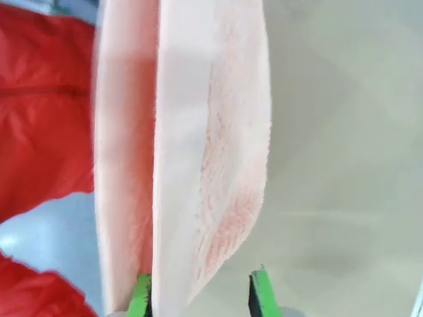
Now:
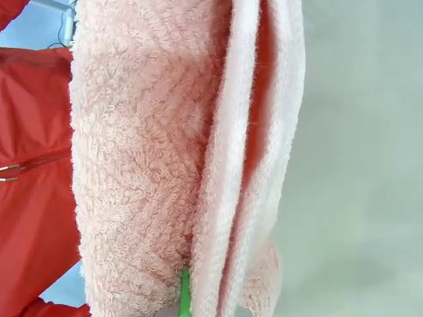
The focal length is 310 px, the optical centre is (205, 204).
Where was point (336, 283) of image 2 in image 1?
[300, 266]
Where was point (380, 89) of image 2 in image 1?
[342, 78]
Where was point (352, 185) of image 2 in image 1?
[313, 171]
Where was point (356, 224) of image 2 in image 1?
[318, 208]
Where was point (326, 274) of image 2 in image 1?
[290, 258]
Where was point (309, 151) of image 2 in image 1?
[271, 138]
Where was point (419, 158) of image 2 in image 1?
[380, 144]
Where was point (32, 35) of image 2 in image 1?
hidden
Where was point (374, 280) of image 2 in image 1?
[338, 264]
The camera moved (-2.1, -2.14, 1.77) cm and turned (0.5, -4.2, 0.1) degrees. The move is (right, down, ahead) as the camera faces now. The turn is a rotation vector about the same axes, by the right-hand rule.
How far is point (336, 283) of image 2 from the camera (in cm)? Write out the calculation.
Same point in image 1: (300, 266)
Lens distortion: too large to triangulate
Estimated depth ≈ 49.4 cm
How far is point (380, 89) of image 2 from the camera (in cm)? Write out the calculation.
Same point in image 1: (342, 78)
Lens distortion: too large to triangulate
Estimated depth ≈ 40.6 cm
